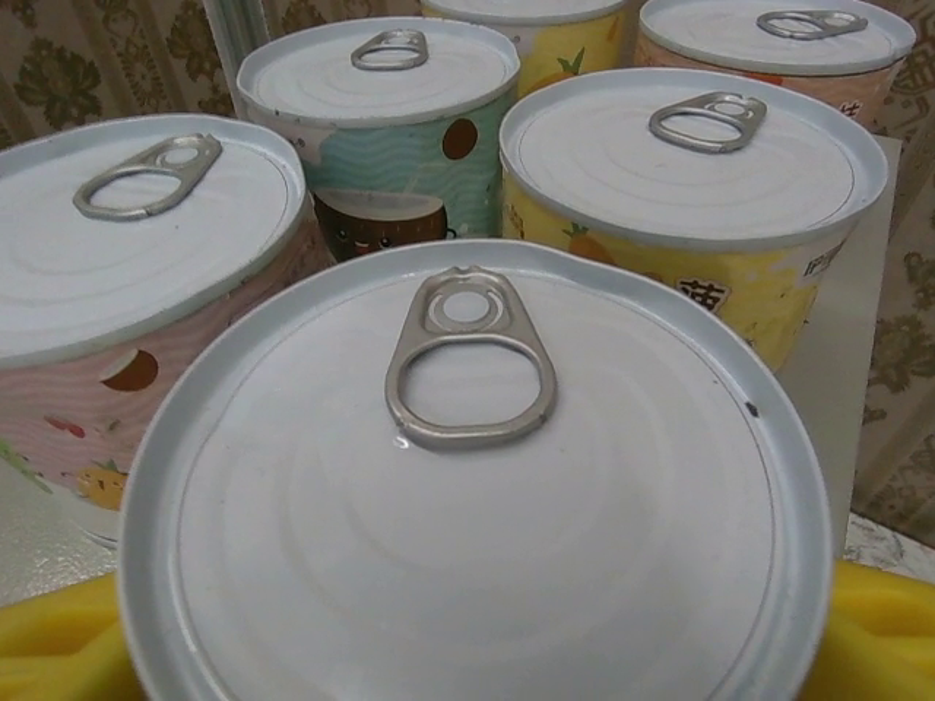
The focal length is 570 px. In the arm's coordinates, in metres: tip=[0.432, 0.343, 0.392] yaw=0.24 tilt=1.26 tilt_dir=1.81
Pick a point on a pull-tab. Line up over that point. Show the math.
Pull-tab: at (430, 329)
Going straight down, the gripper lands at: (479, 567)
Gap right in the picture ≈ -0.006 m
Gap up in the picture ≈ 0.015 m
Picture right, in the arm's axes = (cos(yaw), sin(yaw)) = (cos(0.24), sin(0.24)) = (0.971, 0.238)
Picture up, in the arm's axes = (-sin(yaw), cos(yaw)) = (-0.238, 0.971)
Move = gap right * picture right + gap up * picture up = -0.006 * (0.971, 0.238) + 0.015 * (-0.238, 0.971) = (-0.009, 0.013) m
Goal = tip + move = (0.432, 0.343) + (-0.009, 0.013) = (0.423, 0.356) m
Distance to move = sqrt((-0.009)^2 + 0.013^2) = 0.016 m
Lined up to begin with (within 0.02 m)? 0.016 < 0.02, so yes
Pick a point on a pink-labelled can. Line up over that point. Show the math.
Pink-labelled can: at (151, 227)
Going straight down, the gripper lands at: (479, 567)
Gap right in the picture ≈ -0.057 m
Gap up in the picture ≈ 0.045 m
Picture right, in the arm's axes = (cos(yaw), sin(yaw)) = (cos(0.24), sin(0.24)) = (0.971, 0.238)
Picture up, in the arm's axes = (-sin(yaw), cos(yaw)) = (-0.238, 0.971)
Move = gap right * picture right + gap up * picture up = -0.057 * (0.971, 0.238) + 0.045 * (-0.238, 0.971) = (-0.066, 0.030) m
Goal = tip + move = (0.432, 0.343) + (-0.066, 0.030) = (0.366, 0.373) m
Distance to move = sqrt((-0.066)^2 + 0.030^2) = 0.072 m
Lined up to begin with (within 0.02 m)? 0.072 >= 0.02, so no
